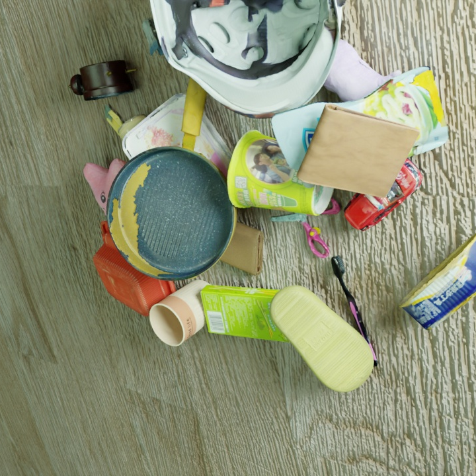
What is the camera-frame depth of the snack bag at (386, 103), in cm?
71.9
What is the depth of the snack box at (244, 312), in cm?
102.0
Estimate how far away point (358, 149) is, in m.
0.697
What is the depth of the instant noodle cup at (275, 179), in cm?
83.4
